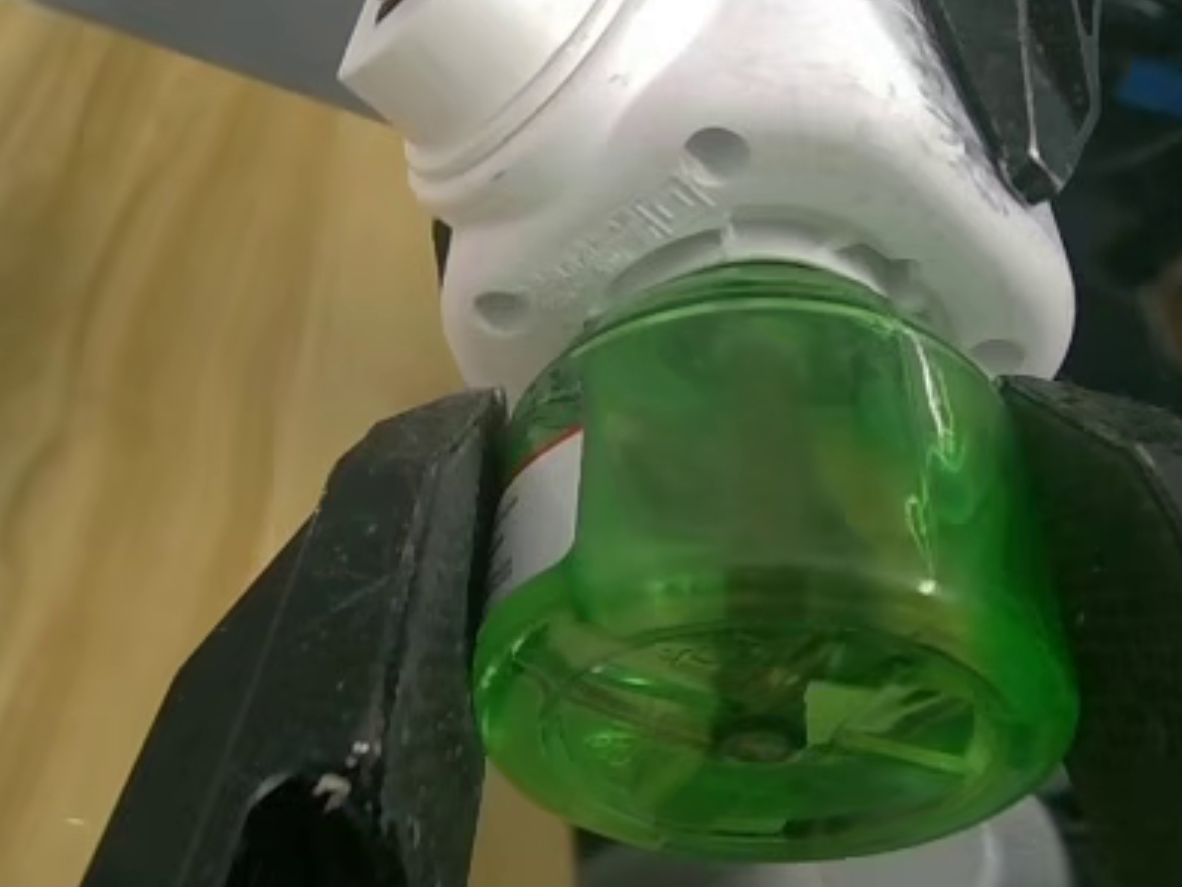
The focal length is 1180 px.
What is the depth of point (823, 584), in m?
0.069
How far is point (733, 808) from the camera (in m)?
0.084
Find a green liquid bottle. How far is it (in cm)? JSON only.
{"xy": [778, 570], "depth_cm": 6.9}
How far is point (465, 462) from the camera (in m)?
0.081
